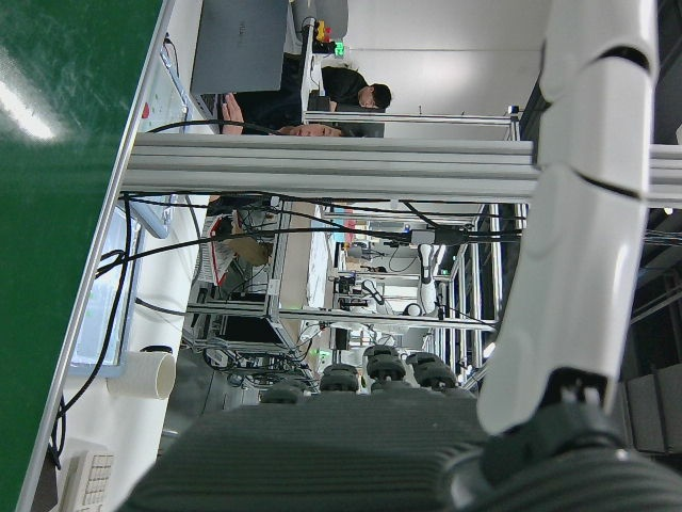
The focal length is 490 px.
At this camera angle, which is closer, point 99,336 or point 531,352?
point 531,352

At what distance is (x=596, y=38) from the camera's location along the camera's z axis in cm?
9.9

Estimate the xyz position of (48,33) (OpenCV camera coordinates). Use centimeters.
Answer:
(-17.9, -13.7, 29.9)

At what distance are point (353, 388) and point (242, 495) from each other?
91 millimetres

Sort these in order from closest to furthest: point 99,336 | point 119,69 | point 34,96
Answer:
point 34,96 < point 119,69 < point 99,336

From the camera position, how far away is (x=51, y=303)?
0.32 m

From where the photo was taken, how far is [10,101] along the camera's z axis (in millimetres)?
272

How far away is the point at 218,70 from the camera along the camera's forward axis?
119.6cm

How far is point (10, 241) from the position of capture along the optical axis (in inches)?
10.92

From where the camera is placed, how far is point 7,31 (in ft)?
0.88

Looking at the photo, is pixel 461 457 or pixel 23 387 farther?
pixel 23 387

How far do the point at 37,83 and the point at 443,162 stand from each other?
37.3 cm

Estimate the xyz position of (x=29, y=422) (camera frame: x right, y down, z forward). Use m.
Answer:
(-0.190, 0.099, 0.299)

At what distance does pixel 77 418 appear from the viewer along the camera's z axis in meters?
0.78

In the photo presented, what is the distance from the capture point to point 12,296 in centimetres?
28.0

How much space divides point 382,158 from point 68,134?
0.31m

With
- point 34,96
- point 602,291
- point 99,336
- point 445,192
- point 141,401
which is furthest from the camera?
point 141,401

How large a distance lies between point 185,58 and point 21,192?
0.98 m

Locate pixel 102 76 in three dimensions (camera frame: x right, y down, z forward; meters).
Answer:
(-0.176, -0.134, 0.362)

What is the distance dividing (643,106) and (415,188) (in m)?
0.44

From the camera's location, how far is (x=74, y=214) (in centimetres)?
33.3

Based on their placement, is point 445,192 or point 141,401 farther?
point 141,401

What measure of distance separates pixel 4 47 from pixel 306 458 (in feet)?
0.95
